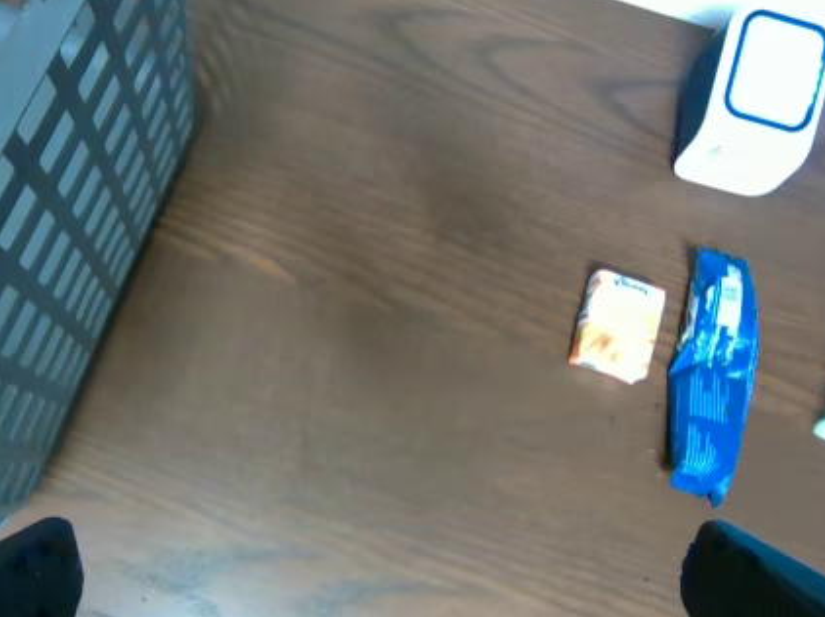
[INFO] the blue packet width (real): 2.3 inches
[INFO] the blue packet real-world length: 7.2 inches
